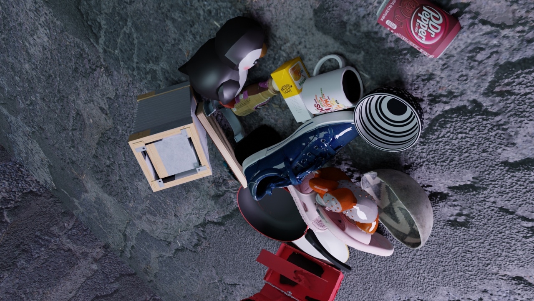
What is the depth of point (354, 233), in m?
0.857
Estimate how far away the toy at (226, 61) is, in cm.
78.9
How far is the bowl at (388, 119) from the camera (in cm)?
69.0
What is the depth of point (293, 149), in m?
0.731
